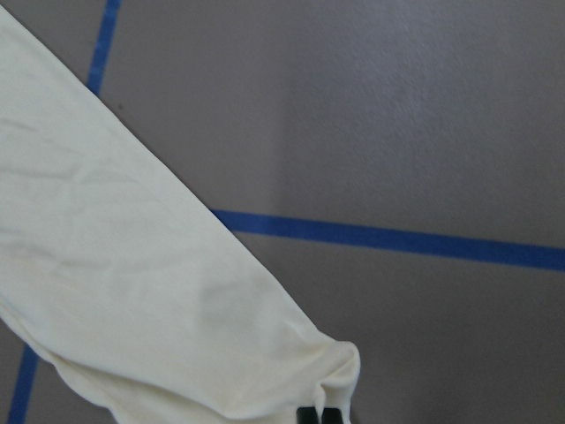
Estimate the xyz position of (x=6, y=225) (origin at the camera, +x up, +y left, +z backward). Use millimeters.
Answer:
(-9, 167, -245)

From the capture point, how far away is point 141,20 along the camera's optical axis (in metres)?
0.267

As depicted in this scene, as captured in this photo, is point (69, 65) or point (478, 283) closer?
point (478, 283)

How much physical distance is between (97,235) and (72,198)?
0.030 meters

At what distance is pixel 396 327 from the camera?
19.8 centimetres

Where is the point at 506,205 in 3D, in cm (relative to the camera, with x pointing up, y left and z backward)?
(0.3, -10.8, -19.9)

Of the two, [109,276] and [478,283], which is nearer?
[478,283]

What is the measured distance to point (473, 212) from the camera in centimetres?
20.1

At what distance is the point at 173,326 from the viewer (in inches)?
8.56

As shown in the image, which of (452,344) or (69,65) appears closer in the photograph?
(452,344)

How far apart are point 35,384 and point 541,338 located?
264 millimetres

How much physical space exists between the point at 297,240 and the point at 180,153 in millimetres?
88

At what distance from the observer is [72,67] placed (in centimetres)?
27.0

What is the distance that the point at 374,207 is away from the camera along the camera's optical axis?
0.695 ft

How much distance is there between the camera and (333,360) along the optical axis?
0.197 meters

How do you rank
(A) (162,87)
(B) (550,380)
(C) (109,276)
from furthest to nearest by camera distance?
(A) (162,87) > (C) (109,276) > (B) (550,380)

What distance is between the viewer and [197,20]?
10.19 inches

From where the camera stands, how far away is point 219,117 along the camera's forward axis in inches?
9.51

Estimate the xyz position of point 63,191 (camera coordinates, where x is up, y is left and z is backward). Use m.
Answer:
(0.012, 0.134, -0.247)

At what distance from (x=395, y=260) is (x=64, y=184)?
0.199 m

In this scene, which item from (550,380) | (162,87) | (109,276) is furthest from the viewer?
(162,87)

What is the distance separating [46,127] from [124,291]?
120mm

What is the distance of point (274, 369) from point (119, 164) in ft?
0.487
